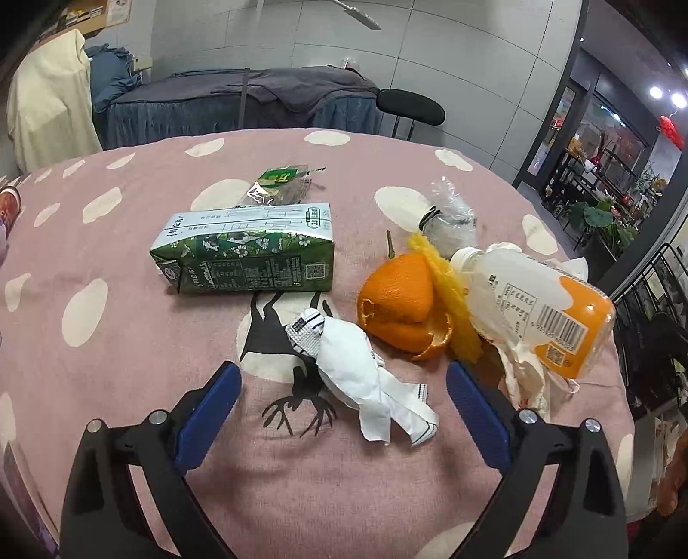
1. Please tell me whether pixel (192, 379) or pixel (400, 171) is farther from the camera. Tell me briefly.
From the camera's viewpoint, the farther of pixel (192, 379) and pixel (400, 171) is pixel (400, 171).
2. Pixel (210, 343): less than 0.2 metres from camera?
Yes
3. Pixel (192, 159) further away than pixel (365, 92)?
No
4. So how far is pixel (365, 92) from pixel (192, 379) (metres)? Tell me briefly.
Measured in 3D, the distance from pixel (365, 92) to pixel (192, 379) is 1.089 metres.
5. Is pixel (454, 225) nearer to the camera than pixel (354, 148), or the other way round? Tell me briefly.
From the camera's viewpoint, the closer of pixel (354, 148) and pixel (454, 225) is pixel (454, 225).
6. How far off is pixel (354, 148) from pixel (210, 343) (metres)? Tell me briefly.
A string stretched from pixel (210, 343) to pixel (354, 148) would measure 0.312 metres.
